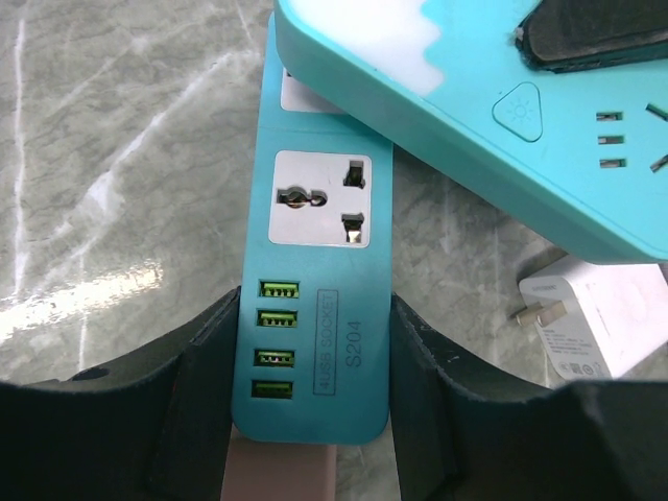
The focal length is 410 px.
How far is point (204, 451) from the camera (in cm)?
9.8
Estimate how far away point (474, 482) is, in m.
0.06
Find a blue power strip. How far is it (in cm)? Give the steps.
Location: (311, 365)
Edges: (249, 228), (391, 234)
Span in the image = sqrt((391 - 249)**2 + (234 - 228)**2) = 142 px
Real span ~ 4.5 cm
Depth = focal length * real span / span in the image = 410 * 4.5 / 142 = 13.0 cm
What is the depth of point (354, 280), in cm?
12.9
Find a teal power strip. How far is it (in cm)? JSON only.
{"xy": [565, 151], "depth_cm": 10.6}
